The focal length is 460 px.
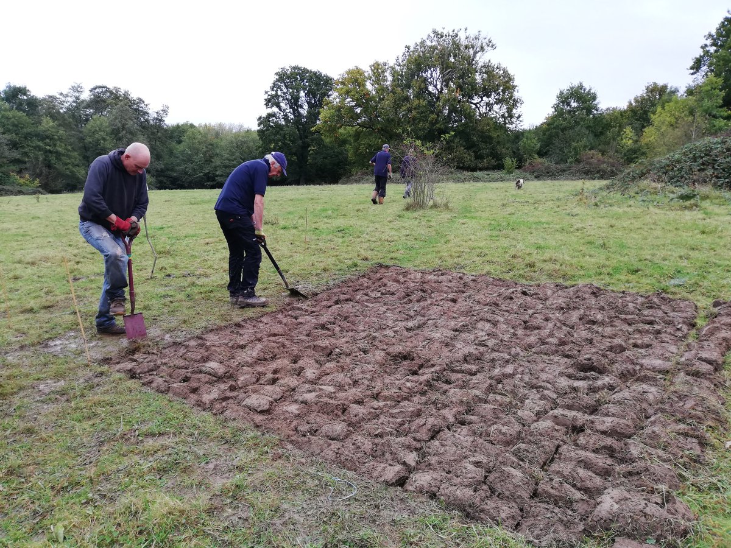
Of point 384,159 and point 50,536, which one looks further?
point 384,159

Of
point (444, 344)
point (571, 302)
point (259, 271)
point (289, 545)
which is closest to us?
point (289, 545)

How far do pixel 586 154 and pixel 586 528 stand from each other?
40.4 m

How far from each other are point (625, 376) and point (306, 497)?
2.82 m

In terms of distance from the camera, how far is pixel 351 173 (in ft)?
143

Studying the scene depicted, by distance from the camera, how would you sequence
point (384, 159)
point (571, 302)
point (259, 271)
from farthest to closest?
point (384, 159) > point (259, 271) > point (571, 302)

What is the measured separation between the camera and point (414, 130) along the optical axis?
112 ft

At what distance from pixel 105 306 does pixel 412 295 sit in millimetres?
3689

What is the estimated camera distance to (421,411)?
337cm

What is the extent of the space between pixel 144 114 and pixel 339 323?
191 feet

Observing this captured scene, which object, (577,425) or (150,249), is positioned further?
(150,249)

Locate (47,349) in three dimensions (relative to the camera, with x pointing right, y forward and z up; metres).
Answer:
(-3.24, 4.70, -0.77)

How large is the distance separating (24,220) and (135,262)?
8.63 meters

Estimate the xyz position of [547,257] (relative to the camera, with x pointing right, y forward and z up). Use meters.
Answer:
(3.05, 7.71, 0.28)

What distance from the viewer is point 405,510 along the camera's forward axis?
2.47 m

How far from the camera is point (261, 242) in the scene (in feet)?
19.9

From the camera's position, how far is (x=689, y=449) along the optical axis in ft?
9.31

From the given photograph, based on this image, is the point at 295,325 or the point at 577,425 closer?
the point at 577,425

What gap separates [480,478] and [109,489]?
2.11 m

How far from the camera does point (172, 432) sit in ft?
10.5

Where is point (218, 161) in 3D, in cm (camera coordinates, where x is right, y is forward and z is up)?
(-1519, 4781, 1165)

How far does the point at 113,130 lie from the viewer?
48781 millimetres

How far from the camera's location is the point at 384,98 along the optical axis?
35094 millimetres
